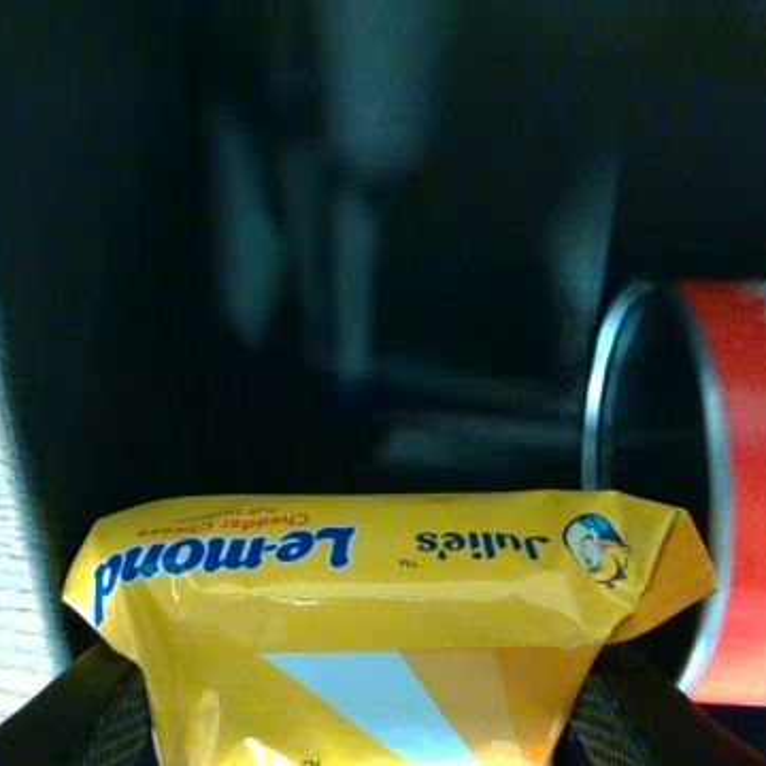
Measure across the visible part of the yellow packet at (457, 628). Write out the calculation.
Physical size ≈ 5.8 cm
Edges: (101, 632), (650, 626)
Size in pixels = sqrt((650 - 101)^2 + (632 - 626)^2) = 549 px
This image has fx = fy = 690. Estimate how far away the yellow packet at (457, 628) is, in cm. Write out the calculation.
Depth = focal length * physical size / size in pixels = 690 * 5.8 / 549 = 7.3 cm
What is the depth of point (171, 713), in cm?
7.3
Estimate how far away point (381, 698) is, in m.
0.07
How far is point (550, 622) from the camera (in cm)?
7.0
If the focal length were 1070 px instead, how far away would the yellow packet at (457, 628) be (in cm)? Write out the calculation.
Depth = focal length * physical size / size in pixels = 1070 * 5.8 / 549 = 11.3 cm
